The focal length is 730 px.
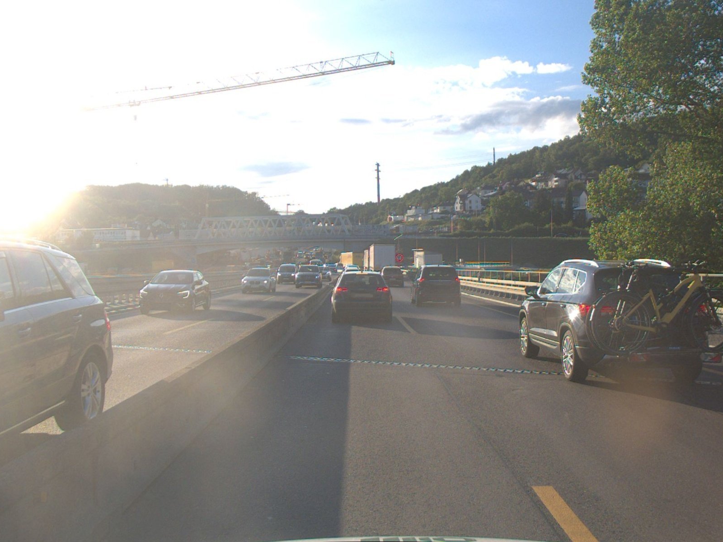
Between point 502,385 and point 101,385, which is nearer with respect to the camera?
point 101,385

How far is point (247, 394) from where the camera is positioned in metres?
8.98

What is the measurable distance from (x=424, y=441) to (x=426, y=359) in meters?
5.74

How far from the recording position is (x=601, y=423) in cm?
732

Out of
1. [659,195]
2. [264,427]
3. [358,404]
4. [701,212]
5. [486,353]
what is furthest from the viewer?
[659,195]

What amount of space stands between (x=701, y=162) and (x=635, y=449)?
35081 mm

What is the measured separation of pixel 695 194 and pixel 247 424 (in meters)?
36.1

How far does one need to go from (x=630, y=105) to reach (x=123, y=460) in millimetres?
42524

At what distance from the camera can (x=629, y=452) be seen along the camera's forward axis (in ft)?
20.1

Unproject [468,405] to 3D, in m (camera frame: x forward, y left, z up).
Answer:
(8.15, -1.20, -1.44)

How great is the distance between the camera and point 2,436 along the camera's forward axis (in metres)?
5.20

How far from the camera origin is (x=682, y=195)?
4222 cm

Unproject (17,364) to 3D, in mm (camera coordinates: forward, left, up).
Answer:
(5415, 2518, -654)

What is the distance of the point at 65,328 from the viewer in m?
6.45

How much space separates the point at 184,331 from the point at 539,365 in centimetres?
980

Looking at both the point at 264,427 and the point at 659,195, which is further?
the point at 659,195

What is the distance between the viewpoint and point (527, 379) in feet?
32.6

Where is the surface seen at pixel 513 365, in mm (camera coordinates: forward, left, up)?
(11297, -2365, -1396)

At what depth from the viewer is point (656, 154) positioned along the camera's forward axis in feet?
132

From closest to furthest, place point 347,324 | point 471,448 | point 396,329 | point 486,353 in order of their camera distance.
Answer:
point 471,448 → point 486,353 → point 396,329 → point 347,324

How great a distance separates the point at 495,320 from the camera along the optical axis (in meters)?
21.0

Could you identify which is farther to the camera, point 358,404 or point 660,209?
point 660,209

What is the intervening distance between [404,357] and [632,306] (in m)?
4.82
